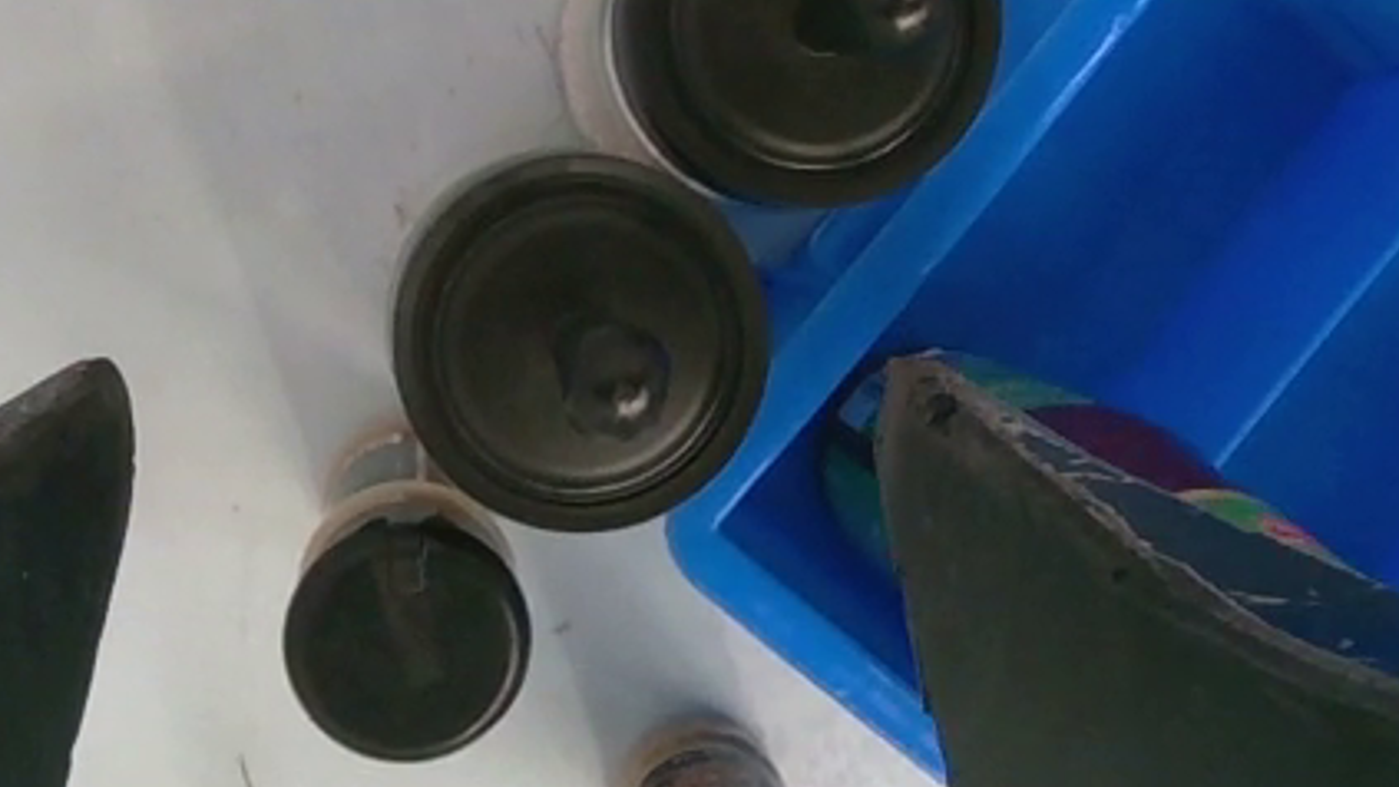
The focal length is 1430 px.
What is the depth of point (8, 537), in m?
0.112
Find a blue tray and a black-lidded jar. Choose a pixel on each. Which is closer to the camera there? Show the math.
Blue tray: at (1370, 206), depth ≈ 30.3 cm
Black-lidded jar: at (620, 289), depth ≈ 22.8 cm
Compare the depths: 22.8 < 30.3
Closer to the camera: black-lidded jar
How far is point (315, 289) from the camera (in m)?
0.335
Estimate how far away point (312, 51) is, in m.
0.331
